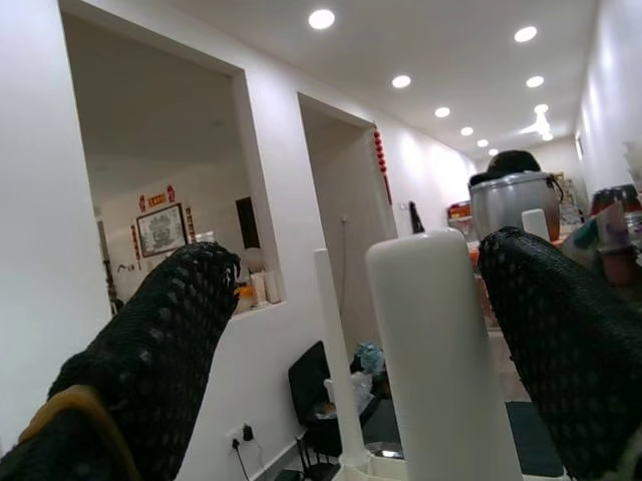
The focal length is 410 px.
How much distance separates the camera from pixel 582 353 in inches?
2.49

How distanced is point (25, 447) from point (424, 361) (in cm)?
8.1

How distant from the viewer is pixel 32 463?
7.4 centimetres

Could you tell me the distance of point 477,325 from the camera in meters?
0.094

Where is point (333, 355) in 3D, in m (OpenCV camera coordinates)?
(0.027, 0.213, 0.711)

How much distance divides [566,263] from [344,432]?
2.407 ft

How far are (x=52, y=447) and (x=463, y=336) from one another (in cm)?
8.6

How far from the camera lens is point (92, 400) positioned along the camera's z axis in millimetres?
81

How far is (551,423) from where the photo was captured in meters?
0.073

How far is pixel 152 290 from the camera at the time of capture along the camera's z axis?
0.078 metres

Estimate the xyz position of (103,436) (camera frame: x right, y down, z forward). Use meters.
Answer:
(-0.043, 0.041, 0.081)

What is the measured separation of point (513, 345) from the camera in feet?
0.277

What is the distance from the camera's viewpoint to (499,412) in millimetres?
93

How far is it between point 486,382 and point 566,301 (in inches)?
1.34

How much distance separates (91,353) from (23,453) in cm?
1.9

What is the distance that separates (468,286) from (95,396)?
83 mm

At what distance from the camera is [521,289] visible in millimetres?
79

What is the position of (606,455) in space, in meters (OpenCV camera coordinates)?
(0.046, 0.036, 0.065)
